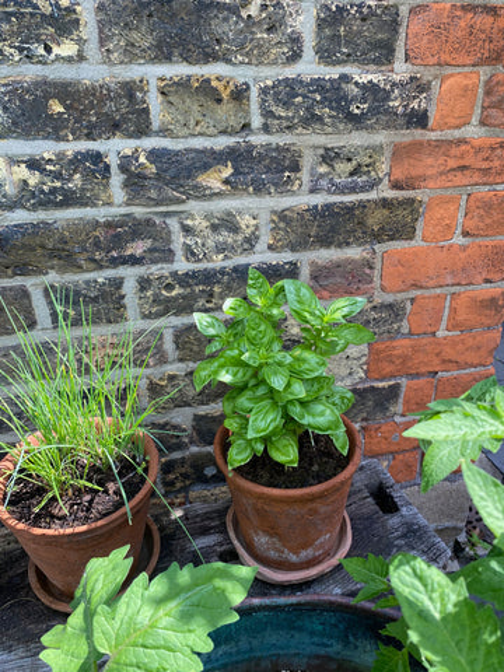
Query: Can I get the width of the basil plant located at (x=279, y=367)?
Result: 18.5 centimetres
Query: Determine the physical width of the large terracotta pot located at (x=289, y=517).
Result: 12.8 centimetres
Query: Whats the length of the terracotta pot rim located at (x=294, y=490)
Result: 14.3 centimetres
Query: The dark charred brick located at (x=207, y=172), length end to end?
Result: 19.9 centimetres
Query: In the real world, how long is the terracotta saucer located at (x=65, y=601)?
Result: 15.2 centimetres
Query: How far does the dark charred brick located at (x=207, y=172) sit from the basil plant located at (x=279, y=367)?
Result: 24.8 centimetres
